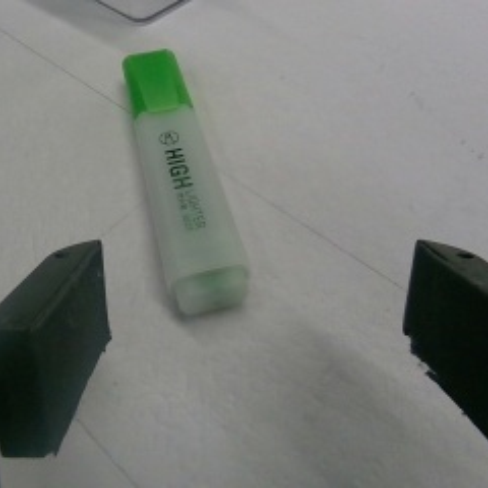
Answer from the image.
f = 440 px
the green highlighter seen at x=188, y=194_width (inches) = 1.1
